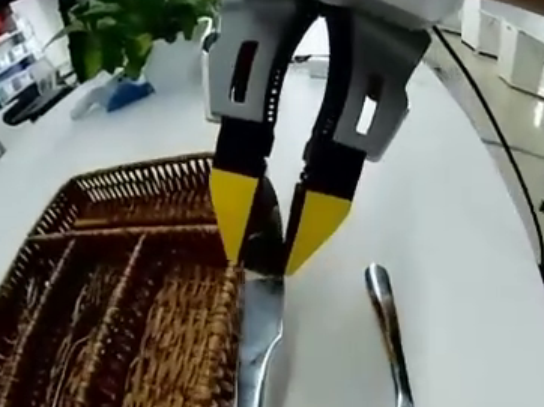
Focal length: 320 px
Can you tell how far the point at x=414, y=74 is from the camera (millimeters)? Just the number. 546
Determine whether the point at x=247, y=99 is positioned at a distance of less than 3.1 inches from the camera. no
